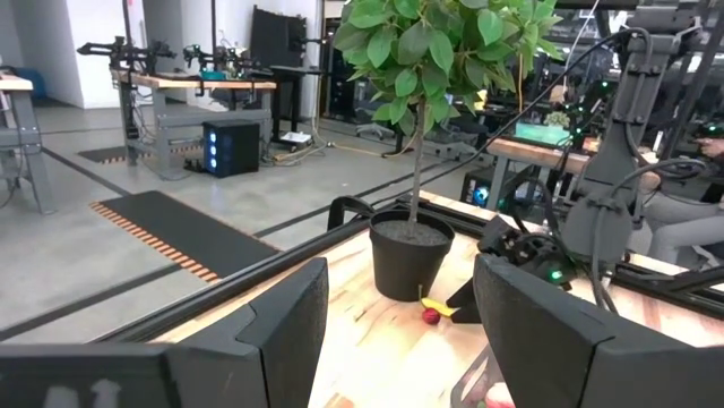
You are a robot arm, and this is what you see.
> Identify whether the potted plant at <431, 47> is left or right of the gripper in the image. Tell me briefly.
Right, that's it.
> In the approach direction, what's the distance between the fingertips and the potted plant at <431, 47> in centimetres? A rough figure will do. Tell me briefly.
It's 28 cm.
> The black plant pot at <408, 261> sits on which side of the fingers, left or right? Tell me briefly.
From what I can see, right.
> In the camera on the hand, the potted plant at <431, 47> is how much up or down from the gripper center line in centimetres? A rough figure will do. Tell me briefly.
8 cm up in the tool frame.
